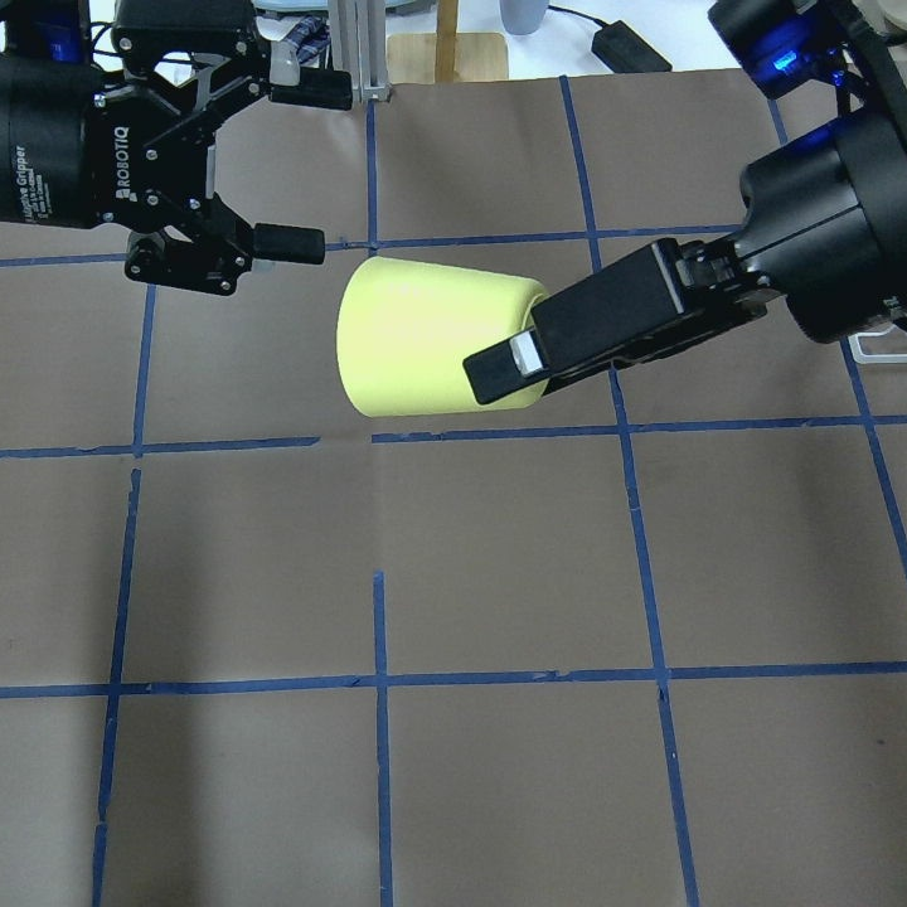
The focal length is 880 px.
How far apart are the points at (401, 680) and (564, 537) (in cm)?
20.6
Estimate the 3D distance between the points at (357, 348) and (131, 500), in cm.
52.3
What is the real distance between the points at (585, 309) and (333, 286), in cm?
66.8
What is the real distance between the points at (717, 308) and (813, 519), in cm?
59.0
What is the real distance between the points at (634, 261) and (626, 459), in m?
0.590
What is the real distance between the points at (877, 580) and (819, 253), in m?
0.622
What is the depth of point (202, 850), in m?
0.737
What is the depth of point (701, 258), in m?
0.316
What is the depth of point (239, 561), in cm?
83.6
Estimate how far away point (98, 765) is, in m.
0.769
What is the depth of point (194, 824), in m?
0.745
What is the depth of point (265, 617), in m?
0.812
